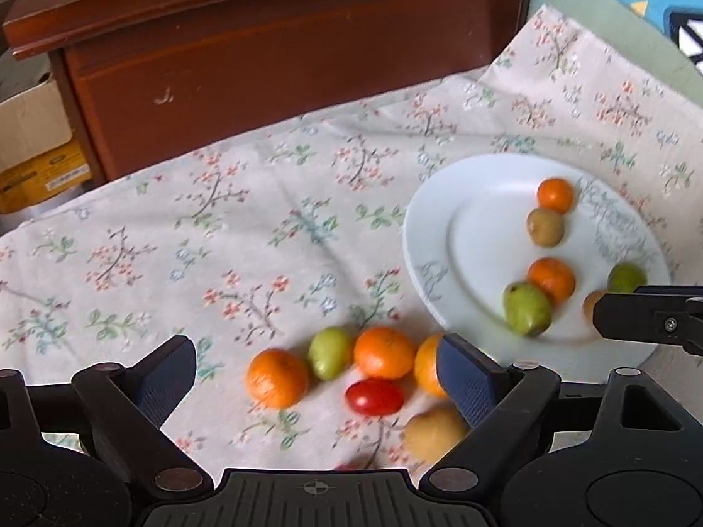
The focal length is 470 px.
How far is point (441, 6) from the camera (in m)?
0.381
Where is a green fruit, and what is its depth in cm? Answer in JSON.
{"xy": [527, 307], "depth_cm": 24.6}
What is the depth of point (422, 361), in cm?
23.4
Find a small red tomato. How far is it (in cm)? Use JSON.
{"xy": [370, 398], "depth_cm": 22.8}
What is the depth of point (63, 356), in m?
0.258
